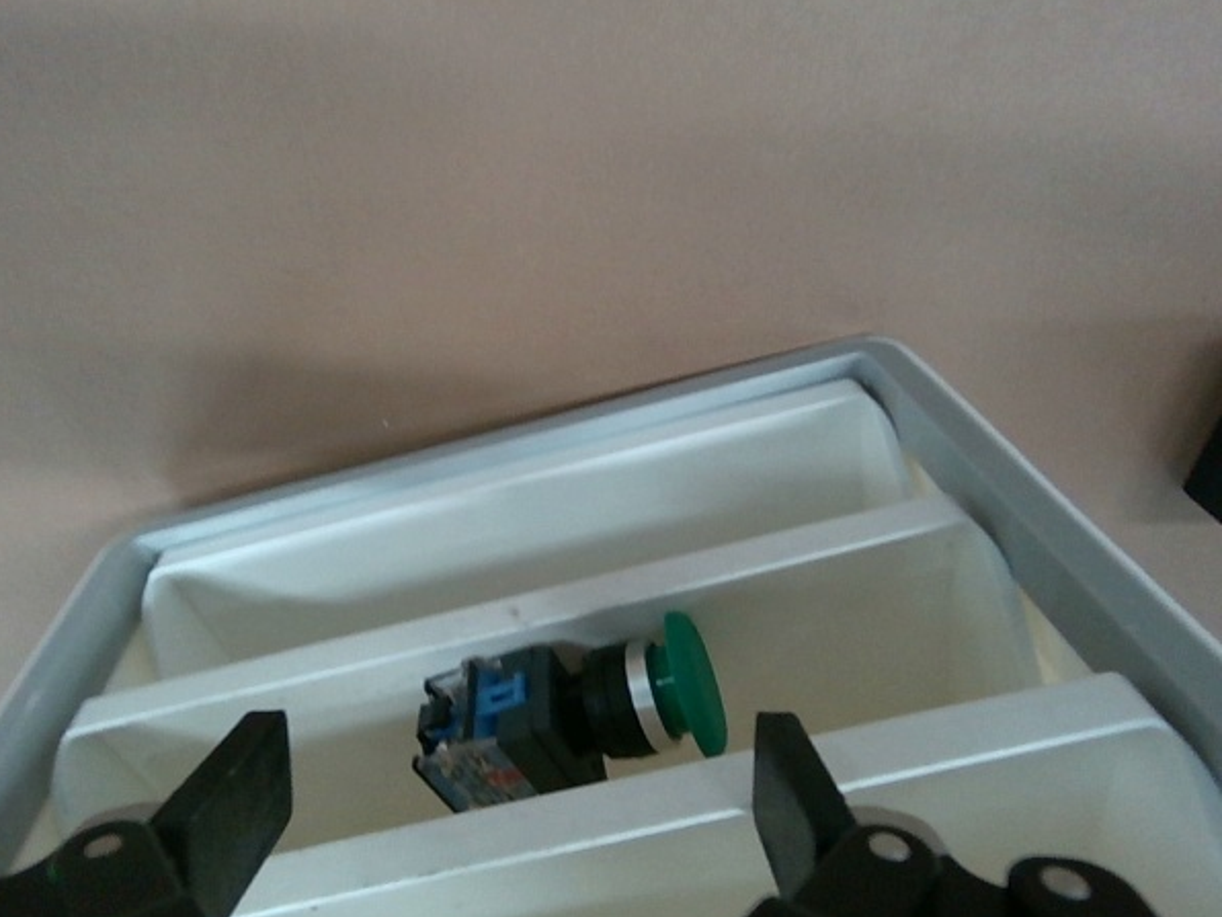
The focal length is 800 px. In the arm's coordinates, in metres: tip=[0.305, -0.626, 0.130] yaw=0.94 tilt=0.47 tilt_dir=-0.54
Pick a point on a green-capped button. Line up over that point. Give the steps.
Green-capped button: pixel (575, 704)
Going straight down, the gripper lands at: (522, 463)
Offset right in the picture ≈ 0.013 m
Offset up in the picture ≈ -0.021 m
Picture right, in the arm's axes = (cos(yaw), sin(yaw)) = (cos(0.94), sin(0.94)) = (0.590, 0.808)
Picture up, in the arm's axes = (-sin(yaw), cos(yaw)) = (-0.808, 0.590)
Move = offset right × picture right + offset up × picture up = 0.013 × (0.590, 0.808) + (-0.021) × (-0.808, 0.590) = (0.025, -0.002) m
Goal = tip + move = (0.305, -0.626) + (0.025, -0.002) = (0.330, -0.628) m
Distance to move = √(0.025² + (-0.002)²) = 0.025 m
Already lined up (within 0.02 m)? 0.025 ≥ 0.02, so no
